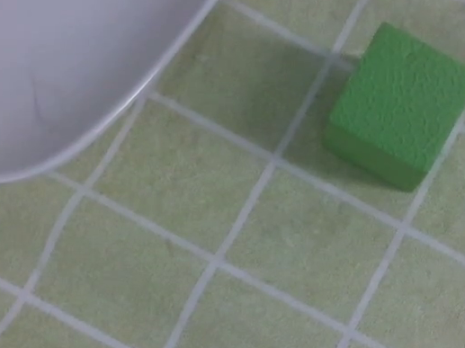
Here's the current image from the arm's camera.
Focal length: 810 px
The true width of the green cube seen at (399, 104) is 3.4 centimeters.
Measured from the camera, the green cube seen at (399, 104) is 24.1 centimeters away.
